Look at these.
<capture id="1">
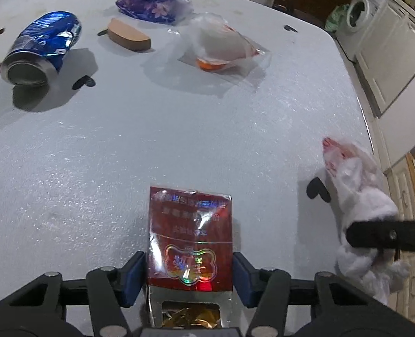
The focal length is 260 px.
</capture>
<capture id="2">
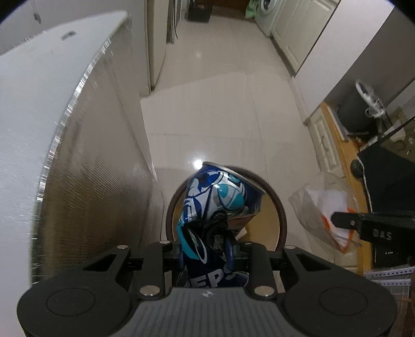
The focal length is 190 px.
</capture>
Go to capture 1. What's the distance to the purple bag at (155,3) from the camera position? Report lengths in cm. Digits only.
32.4

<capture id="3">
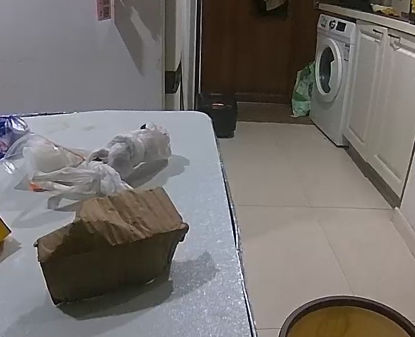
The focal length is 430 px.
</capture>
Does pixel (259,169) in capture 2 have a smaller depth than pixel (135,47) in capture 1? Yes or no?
No.

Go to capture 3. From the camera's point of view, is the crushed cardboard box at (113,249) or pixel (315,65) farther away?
pixel (315,65)

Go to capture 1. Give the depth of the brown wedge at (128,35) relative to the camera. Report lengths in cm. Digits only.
27.6

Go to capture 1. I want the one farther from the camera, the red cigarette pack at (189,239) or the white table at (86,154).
white table

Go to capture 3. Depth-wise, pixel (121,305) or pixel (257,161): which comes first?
pixel (121,305)

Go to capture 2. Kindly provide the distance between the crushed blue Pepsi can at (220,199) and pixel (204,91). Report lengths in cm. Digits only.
121.9

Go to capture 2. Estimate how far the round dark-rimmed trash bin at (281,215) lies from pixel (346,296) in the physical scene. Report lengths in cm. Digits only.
35.9

